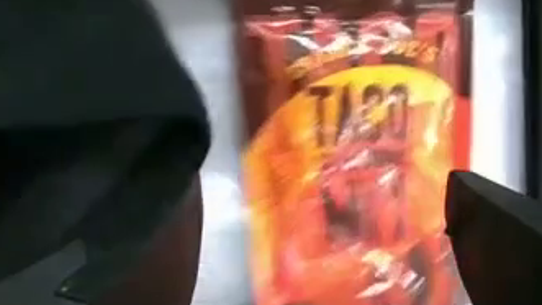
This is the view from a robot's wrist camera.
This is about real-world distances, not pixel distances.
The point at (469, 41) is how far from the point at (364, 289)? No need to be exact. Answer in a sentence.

The distance from the point at (364, 289) to the point at (469, 41) is 4 inches.

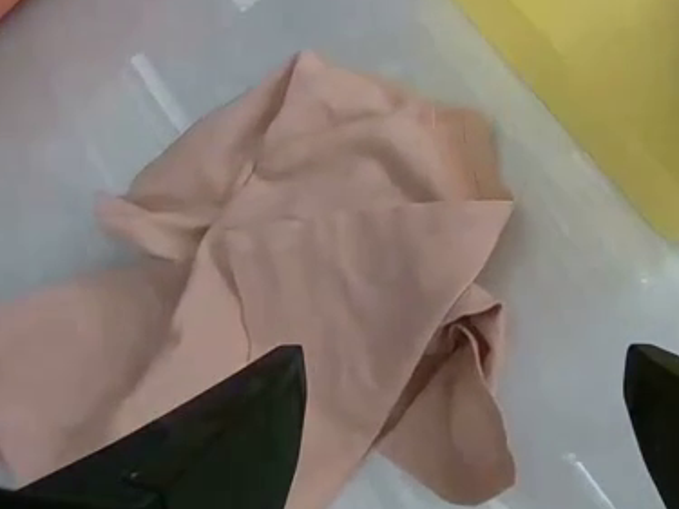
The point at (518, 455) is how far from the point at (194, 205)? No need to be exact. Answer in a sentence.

The distance from the point at (194, 205) to the point at (518, 455) is 8 inches.

